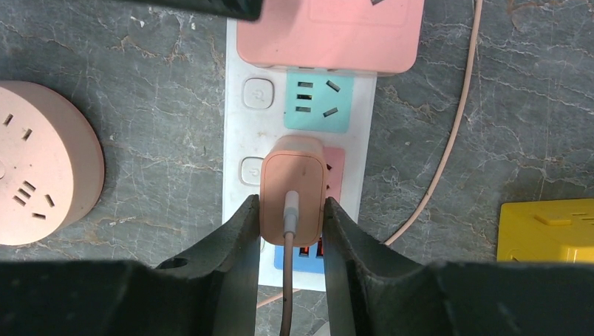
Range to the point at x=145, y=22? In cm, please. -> 18.9 centimeters.
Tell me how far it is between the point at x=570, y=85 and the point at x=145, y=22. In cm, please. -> 25.2 centimeters.
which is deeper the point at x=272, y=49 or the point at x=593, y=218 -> The point at x=593, y=218.
